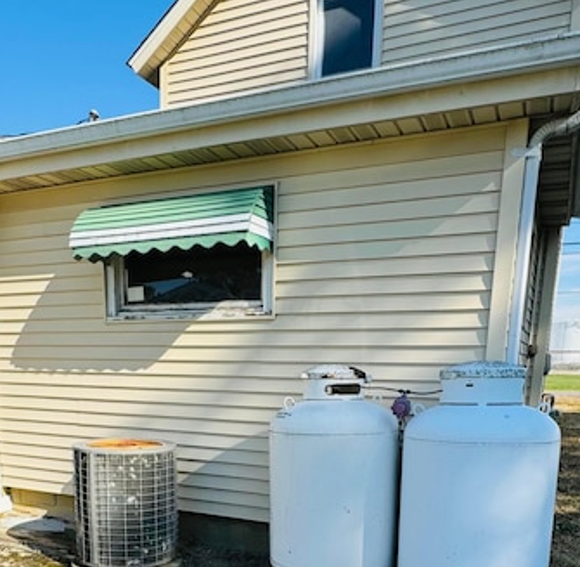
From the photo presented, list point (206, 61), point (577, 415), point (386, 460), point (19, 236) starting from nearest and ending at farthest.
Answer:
point (386, 460) < point (19, 236) < point (206, 61) < point (577, 415)

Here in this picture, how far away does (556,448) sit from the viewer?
8.25ft

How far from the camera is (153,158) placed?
11.8 feet

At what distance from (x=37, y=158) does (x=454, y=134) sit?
122 inches

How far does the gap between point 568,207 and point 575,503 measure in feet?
9.98

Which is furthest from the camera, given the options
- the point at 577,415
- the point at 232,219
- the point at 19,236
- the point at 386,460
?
the point at 577,415

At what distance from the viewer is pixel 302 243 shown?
352 centimetres

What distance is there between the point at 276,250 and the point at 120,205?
1.35 meters

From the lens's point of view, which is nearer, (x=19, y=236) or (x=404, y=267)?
(x=404, y=267)

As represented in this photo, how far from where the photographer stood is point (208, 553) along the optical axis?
3.61m

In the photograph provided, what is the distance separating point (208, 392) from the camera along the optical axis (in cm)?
372

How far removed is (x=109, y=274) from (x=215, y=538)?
229 centimetres

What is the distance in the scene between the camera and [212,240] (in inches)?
130

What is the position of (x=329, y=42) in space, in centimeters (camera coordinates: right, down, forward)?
(41, -265, 561)

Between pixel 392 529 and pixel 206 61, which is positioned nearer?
pixel 392 529

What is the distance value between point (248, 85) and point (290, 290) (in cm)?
339

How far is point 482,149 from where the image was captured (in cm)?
315

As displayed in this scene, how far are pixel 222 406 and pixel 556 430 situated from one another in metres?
2.19

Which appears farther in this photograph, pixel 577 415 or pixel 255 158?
pixel 577 415

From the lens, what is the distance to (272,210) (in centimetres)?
354

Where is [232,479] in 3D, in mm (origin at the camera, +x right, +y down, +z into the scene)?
(-447, 1493, 3648)

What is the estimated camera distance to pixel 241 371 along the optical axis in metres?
3.63

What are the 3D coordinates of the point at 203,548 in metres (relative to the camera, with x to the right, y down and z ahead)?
(-0.69, 2.08, 3.71)
